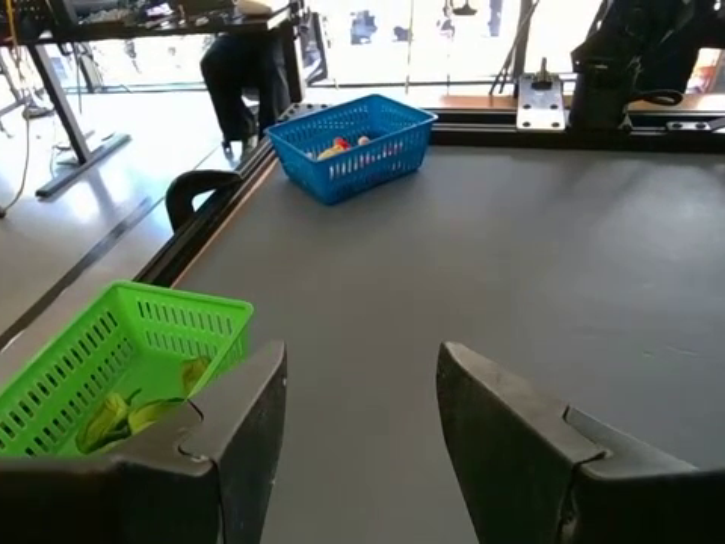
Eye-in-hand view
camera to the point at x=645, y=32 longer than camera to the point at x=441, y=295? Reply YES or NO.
YES.
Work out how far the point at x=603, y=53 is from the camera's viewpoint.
507mm.
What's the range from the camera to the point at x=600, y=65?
516mm.
